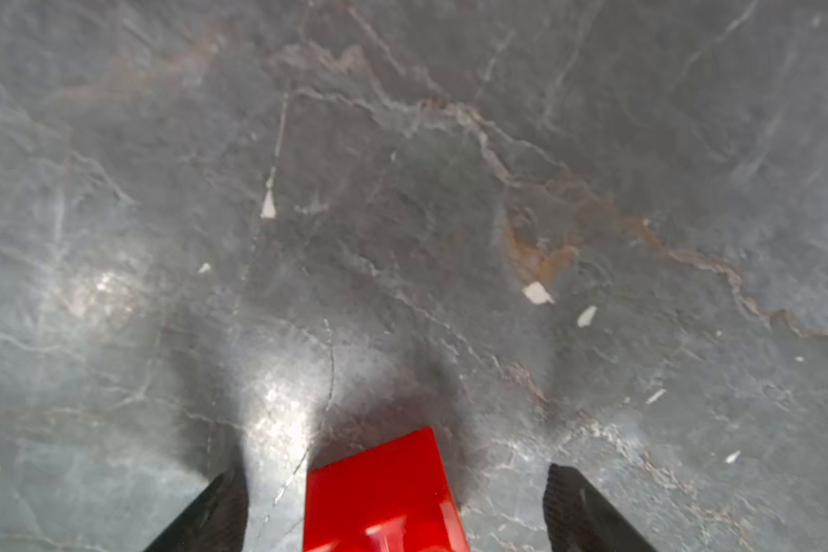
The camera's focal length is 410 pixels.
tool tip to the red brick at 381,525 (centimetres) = 1.6
